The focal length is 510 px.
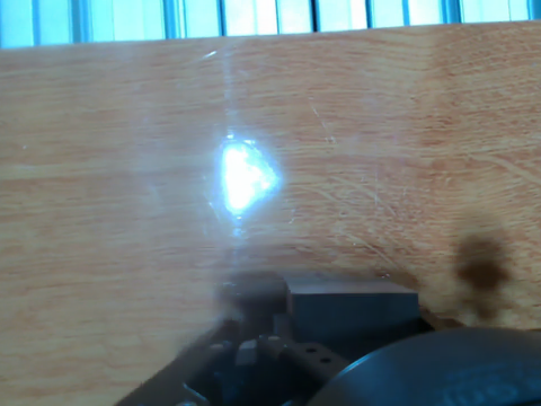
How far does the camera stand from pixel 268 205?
247 mm

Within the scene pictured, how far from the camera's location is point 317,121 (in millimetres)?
251

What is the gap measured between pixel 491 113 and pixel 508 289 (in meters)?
0.09

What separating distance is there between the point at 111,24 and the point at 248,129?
8.5cm

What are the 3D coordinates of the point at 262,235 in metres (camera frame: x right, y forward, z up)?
(-0.004, 0.246, -0.016)

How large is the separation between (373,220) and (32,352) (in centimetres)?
17.3

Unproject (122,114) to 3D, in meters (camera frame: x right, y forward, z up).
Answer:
(-0.072, 0.247, 0.043)

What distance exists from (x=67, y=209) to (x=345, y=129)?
0.14m

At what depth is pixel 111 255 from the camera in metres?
0.24

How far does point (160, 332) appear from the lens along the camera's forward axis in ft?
0.79

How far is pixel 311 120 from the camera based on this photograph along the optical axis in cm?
25.0

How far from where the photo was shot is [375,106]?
252 mm

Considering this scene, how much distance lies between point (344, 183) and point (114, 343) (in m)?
0.13

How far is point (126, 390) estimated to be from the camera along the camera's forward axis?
239mm

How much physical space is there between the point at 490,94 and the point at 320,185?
9.6 cm

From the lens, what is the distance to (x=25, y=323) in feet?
0.78

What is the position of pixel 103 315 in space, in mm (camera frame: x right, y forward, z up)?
(-79, 241, -53)

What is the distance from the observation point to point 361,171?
250 mm
